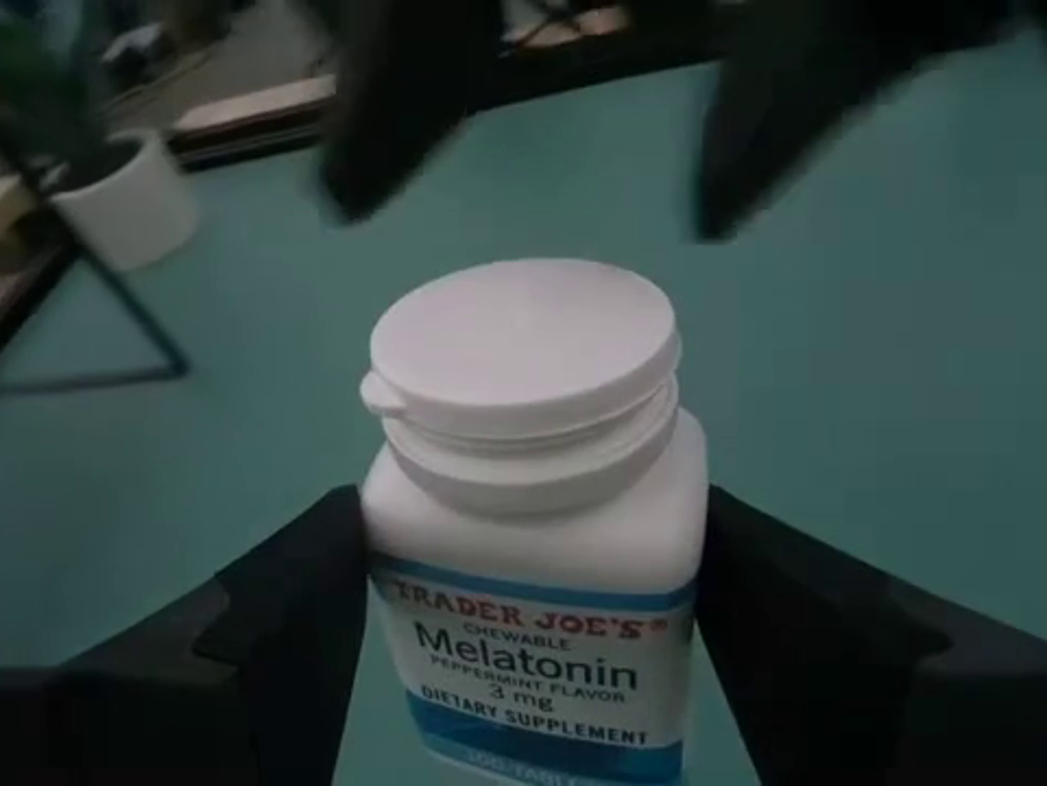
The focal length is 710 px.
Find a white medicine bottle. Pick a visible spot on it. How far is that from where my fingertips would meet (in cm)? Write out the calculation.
Where the fingertips would meet: pixel (529, 523), depth ≈ 11.0 cm
White medicine bottle: pixel (528, 503), depth ≈ 8.4 cm
Ahead = object depth - fingertip depth = 8.4 - 11.0 = -2.6 cm
Right of the fingertips ≈ -0.2 cm
Down from the fingertips ≈ -0.7 cm
Distance = sqrt(ahead^2 + right^2 + down^2) = sqrt((-2.6)^2 + (-0.2)^2 + (-0.7)^2) = 2.7 cm
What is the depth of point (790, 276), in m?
0.36
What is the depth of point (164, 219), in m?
0.56
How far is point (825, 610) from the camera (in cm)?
6.9
